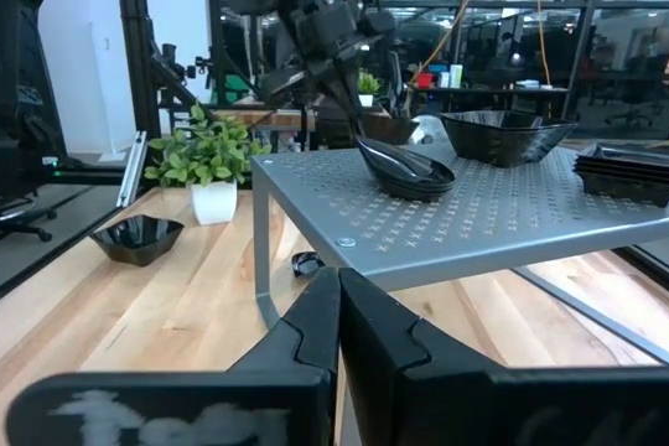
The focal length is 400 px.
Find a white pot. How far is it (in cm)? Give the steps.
Position in the image: (214, 197)
Endpoints: (192, 205), (235, 200)
Size in pixels = sqrt((235 - 192)^2 + (205 - 200)^2) = 43 px
Real size ≈ 6.2 cm
Depth = focal length * real size / size in pixels = 400 * 6.2 / 43 = 57.7 cm
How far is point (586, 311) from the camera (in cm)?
41.8
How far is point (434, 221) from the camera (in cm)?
22.6
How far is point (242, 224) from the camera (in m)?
0.606
